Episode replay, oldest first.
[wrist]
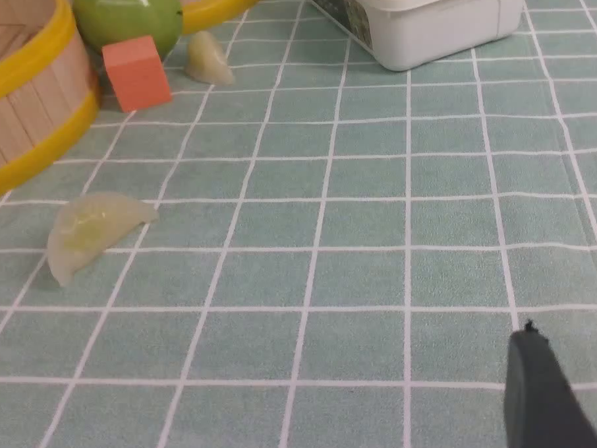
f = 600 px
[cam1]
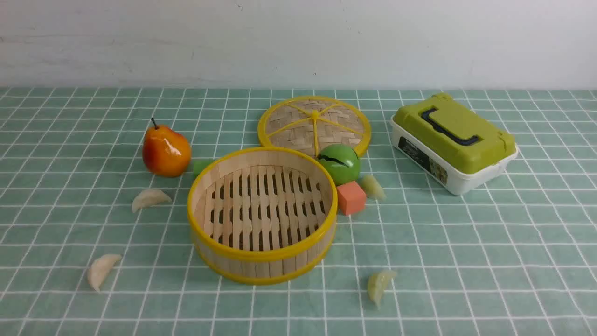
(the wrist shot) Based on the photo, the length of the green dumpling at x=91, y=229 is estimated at 5.4 centimetres.
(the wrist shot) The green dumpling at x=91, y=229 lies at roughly 30.9 centimetres from the camera.
